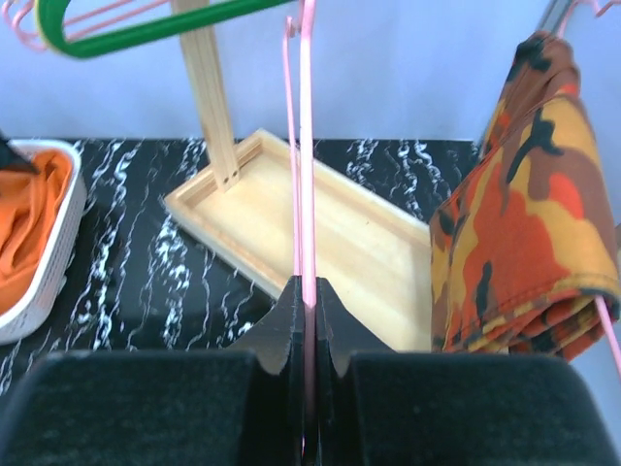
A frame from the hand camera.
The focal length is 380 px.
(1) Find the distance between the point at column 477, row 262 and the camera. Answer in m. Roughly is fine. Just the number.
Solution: 0.36
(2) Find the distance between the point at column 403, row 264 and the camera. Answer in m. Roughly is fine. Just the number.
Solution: 0.63
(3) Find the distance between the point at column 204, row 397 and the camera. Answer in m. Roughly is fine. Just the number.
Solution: 0.03
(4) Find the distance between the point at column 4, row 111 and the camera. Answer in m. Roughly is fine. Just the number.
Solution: 0.73
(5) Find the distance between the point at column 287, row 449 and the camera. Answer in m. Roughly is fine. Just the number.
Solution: 0.07
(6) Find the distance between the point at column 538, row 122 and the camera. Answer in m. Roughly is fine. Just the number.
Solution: 0.32
